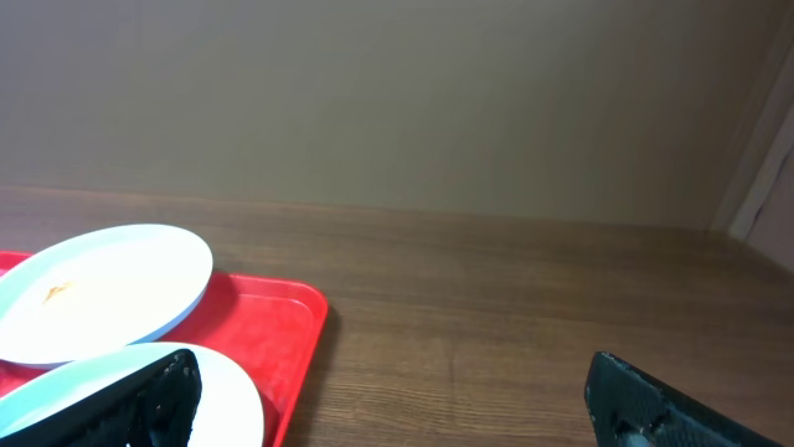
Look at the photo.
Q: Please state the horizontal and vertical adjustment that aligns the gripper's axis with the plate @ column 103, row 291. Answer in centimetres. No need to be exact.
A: Left: 28 cm and down: 15 cm
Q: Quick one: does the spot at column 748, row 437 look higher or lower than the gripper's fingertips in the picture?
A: Lower
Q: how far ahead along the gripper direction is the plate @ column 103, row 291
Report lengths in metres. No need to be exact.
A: 0.25 m
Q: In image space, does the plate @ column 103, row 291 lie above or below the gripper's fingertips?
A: Above
